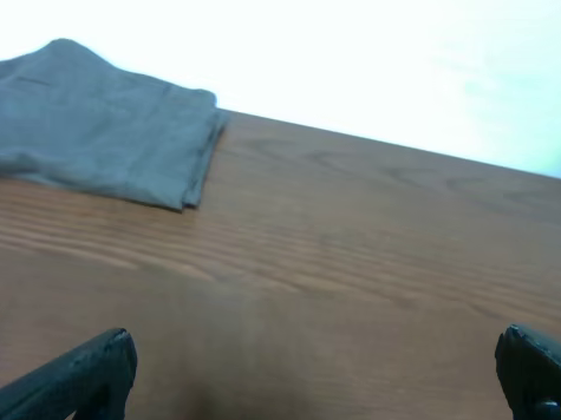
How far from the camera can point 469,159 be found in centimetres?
60.8

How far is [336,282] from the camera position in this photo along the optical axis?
13.42 inches

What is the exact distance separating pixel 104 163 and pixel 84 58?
0.673ft

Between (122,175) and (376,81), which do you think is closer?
(122,175)

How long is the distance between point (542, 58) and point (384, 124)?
9.38 inches

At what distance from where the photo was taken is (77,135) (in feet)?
1.338

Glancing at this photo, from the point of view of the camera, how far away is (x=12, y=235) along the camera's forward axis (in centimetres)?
32.4

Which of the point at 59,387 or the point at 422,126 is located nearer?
the point at 59,387

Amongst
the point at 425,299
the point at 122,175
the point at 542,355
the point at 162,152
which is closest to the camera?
the point at 542,355

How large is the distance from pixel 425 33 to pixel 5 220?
0.515m

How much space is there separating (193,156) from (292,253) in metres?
0.151

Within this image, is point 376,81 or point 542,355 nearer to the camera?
point 542,355

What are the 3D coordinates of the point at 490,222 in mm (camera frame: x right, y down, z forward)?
(271, 16, 469)

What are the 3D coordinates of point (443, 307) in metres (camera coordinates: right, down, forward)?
(0.150, 0.090, 0.338)

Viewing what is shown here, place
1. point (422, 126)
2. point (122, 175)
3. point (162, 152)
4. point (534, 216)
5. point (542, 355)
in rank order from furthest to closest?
point (422, 126)
point (534, 216)
point (162, 152)
point (122, 175)
point (542, 355)

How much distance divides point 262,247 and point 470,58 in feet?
1.331

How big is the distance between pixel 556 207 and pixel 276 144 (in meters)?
0.428

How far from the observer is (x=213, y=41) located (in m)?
0.524

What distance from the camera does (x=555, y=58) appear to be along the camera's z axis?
0.507 meters

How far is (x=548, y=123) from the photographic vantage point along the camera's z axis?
1.847 ft

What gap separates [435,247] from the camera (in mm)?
408

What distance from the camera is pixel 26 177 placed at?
1.237 feet

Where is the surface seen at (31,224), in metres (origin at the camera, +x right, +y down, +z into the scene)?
(-0.206, 0.012, 0.337)
